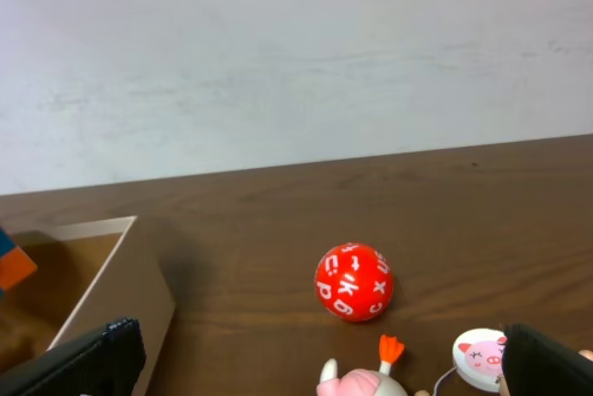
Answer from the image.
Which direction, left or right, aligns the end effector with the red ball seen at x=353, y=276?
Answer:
Right.
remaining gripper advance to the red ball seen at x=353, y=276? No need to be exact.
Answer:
17 cm.
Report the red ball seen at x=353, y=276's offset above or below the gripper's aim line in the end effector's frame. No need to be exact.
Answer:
Down by 9 cm.
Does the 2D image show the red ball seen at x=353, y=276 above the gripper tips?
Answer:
Yes.
